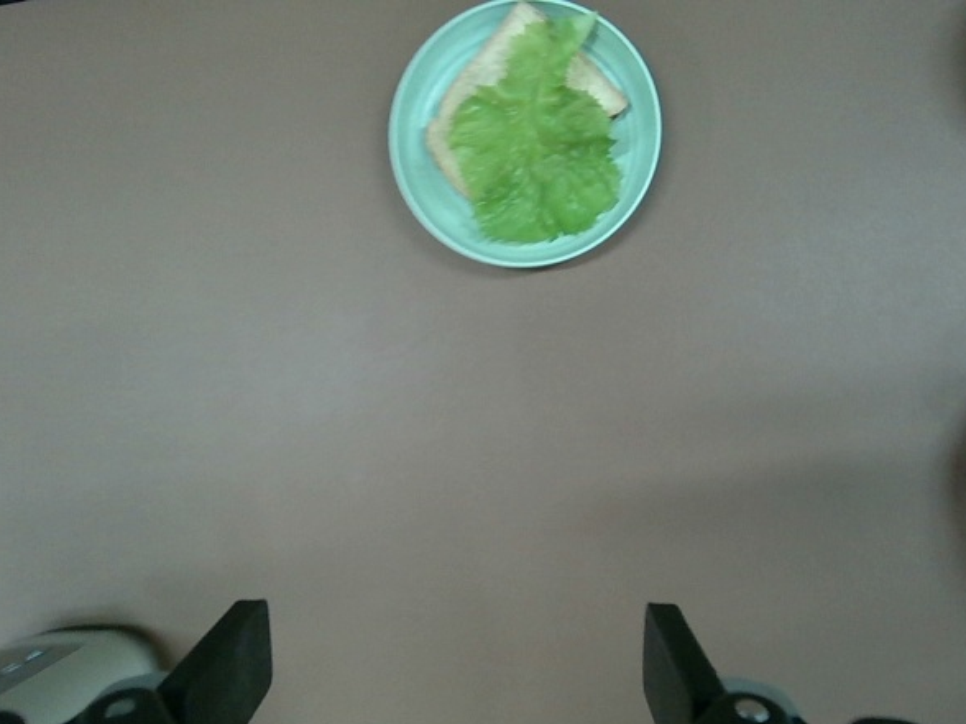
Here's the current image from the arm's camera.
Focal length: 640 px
What's the spacing between the jaw tips and the blue plate near (437, 206)? (Unit: cm) Format: JSON
=> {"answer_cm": 39.0}
